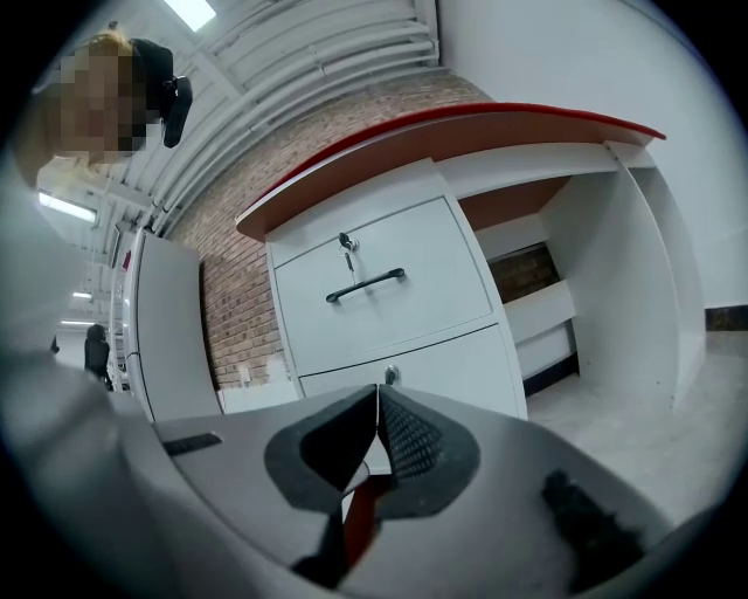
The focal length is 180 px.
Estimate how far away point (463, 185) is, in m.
0.234
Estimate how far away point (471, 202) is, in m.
0.275
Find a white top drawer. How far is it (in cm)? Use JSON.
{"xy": [440, 294], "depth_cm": 21.8}
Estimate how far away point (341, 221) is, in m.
0.261
